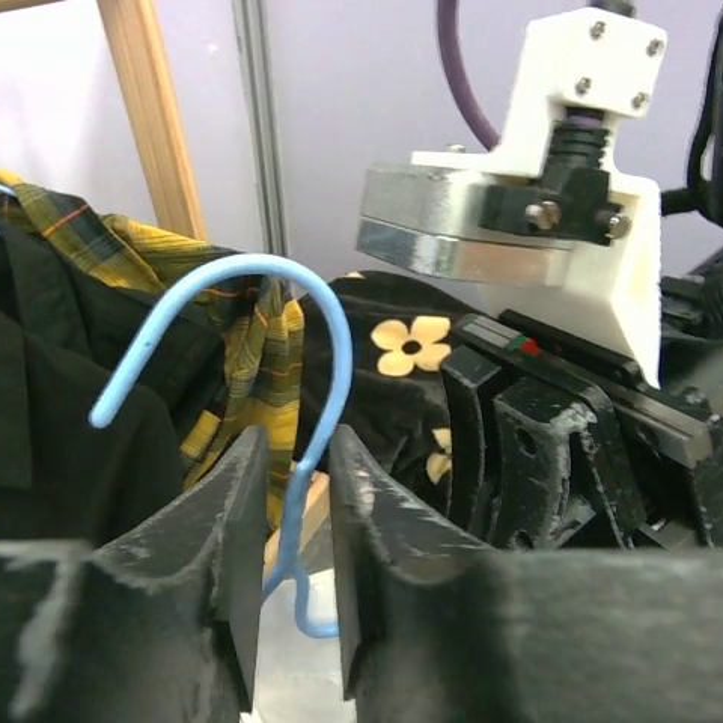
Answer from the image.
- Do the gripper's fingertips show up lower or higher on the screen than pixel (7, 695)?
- In the camera image, the gripper's fingertips appear higher than pixel (7, 695).
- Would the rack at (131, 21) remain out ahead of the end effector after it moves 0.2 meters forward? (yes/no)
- Yes
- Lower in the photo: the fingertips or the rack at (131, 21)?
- In the photo, the fingertips appear lower than the rack at (131, 21).
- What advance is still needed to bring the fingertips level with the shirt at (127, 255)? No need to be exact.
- 0.23 meters in the pointing direction.
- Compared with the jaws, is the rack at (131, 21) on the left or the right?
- Left for the rack at (131, 21).
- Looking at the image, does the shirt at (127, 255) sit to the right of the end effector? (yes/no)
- No
